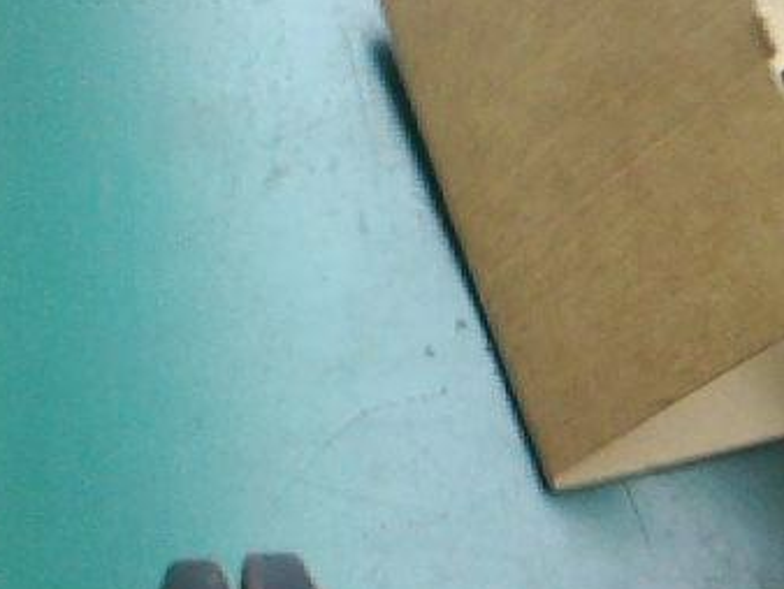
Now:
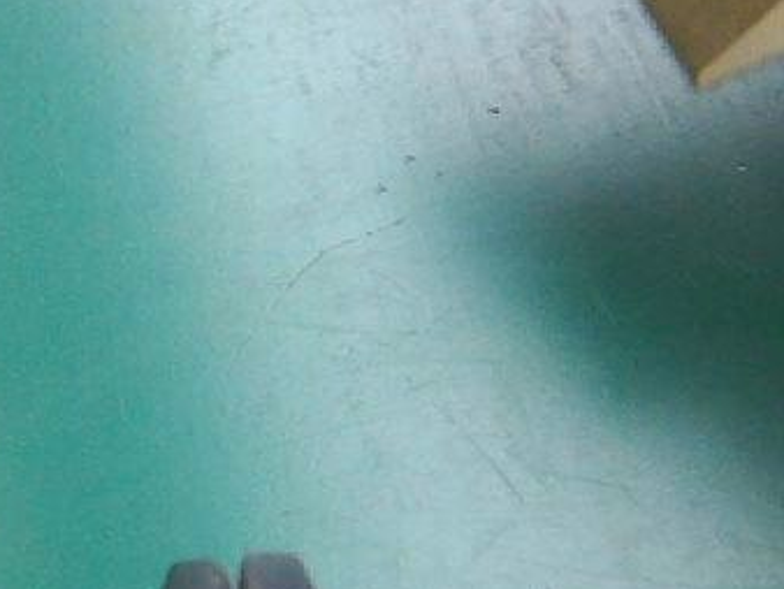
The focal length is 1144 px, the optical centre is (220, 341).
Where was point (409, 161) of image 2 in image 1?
[460, 326]
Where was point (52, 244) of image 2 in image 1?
[88, 360]
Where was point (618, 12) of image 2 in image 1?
hidden
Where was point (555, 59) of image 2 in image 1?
hidden
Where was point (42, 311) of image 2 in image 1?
[72, 434]
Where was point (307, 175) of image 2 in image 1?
[354, 323]
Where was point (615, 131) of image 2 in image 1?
hidden
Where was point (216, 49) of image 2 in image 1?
[275, 166]
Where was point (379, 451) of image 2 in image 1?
out of view
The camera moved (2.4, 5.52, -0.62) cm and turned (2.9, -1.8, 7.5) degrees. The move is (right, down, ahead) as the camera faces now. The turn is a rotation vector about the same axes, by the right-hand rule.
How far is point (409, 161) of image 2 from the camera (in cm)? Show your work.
Match in image 1: (460, 326)
Lens distortion: small
With the camera's turn undone = (460, 326) rotated by (-2.9, 1.8, -7.5) degrees = (497, 350)
Parallax in y = 350 - 161 = 189 px
Pixels from centre = 350 - 341 = 9 px
Depth = (focal length × move down - pixels from centre × move ahead) / parallax = (1144 × 5.52 - 9 × (-0.62)) / 189 = (6314.88 - (-5.58)) / 189 = 6320.46 / 189 = 33.4 cm
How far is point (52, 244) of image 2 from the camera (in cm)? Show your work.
Match in image 1: (88, 360)
Lens distortion: small
With the camera's turn undone = (88, 360) rotated by (-2.9, 1.8, -7.5) degrees = (131, 432)
Parallax in y = 432 - 244 = 188 px
Pixels from centre = 432 - 341 = 91 px
Depth = (focal length × move down - pixels from centre × move ahead) / parallax = (1144 × 5.52 - 91 × (-0.62)) / 188 = (6314.88 - (-56.42)) / 188 = 6371.3 / 188 = 33.9 cm
